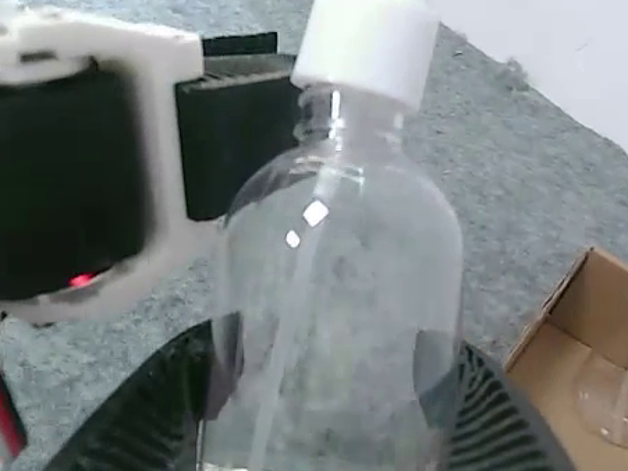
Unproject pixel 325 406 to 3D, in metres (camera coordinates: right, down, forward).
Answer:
(0.002, 0.028, 0.103)

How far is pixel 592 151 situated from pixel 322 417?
0.429m

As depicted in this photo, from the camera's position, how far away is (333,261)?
0.099m

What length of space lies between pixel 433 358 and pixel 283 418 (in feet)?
0.088

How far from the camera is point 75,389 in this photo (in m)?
0.255

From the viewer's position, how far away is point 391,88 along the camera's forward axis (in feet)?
0.328

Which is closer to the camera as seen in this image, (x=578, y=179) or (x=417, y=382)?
(x=417, y=382)

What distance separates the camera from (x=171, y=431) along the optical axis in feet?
0.308

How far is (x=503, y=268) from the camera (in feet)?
1.163

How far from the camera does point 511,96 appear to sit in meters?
0.504

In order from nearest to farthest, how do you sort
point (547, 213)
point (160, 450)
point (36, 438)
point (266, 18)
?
point (160, 450) < point (36, 438) < point (547, 213) < point (266, 18)

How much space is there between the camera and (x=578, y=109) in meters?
0.492

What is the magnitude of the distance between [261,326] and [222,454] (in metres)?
0.022

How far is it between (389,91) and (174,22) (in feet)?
1.392

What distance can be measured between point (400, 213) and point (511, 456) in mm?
40

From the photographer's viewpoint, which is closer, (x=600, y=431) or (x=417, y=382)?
(x=417, y=382)

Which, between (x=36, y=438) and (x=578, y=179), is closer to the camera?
(x=36, y=438)

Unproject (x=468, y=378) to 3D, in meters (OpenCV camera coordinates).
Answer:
(0.026, 0.024, 0.107)

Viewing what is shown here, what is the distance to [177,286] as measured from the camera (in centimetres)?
30.1

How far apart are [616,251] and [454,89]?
0.183 m

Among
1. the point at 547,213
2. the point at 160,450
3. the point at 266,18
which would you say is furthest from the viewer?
the point at 266,18

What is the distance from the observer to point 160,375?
0.104m

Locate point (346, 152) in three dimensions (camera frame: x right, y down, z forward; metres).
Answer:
(0.005, -0.013, 0.101)
